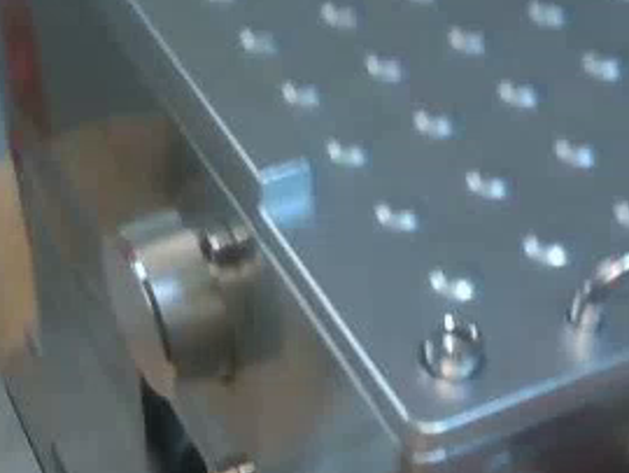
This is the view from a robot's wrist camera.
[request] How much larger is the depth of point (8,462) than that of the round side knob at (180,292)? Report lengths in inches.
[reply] approximately 10.2 inches
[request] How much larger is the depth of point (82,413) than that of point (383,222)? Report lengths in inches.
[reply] approximately 8.6 inches
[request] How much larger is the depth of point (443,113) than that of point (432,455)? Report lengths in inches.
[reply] approximately 1.9 inches
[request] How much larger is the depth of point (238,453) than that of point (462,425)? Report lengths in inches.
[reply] approximately 3.2 inches
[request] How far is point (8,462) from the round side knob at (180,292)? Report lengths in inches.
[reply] approximately 11.3 inches
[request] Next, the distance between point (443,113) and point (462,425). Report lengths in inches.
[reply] approximately 2.8 inches
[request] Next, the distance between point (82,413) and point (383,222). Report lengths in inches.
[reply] approximately 9.7 inches
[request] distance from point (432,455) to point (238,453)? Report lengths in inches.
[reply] approximately 3.6 inches
